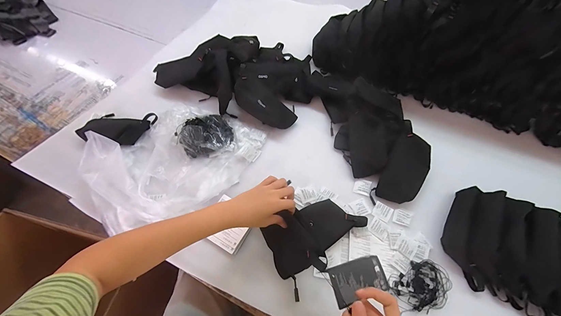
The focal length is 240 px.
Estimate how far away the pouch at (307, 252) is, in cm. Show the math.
Edge pixels: (367, 218), (294, 299)
Physical span ≈ 22.8 cm
Apparent span = sqrt((367 - 294)^2 + (299 - 218)^2) = 109 px
Depth = focal length * physical span / apparent span = 240 * 22.8 / 109 = 50.2 cm
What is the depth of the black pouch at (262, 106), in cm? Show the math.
Edge pixels: (237, 79), (289, 127)
Physical span ≈ 20.7 cm
Apparent span = sqrt((289 - 237)^2 + (127 - 79)^2) = 71 px
Depth = focal length * physical span / apparent span = 240 * 20.7 / 71 = 70.0 cm
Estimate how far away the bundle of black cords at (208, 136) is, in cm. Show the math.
Edge pixels: (180, 144), (226, 121)
Physical span ≈ 14.0 cm
Apparent span = sqrt((226 - 180)^2 + (144 - 121)^2) = 51 px
Depth = focal length * physical span / apparent span = 240 * 14.0 / 51 = 65.9 cm
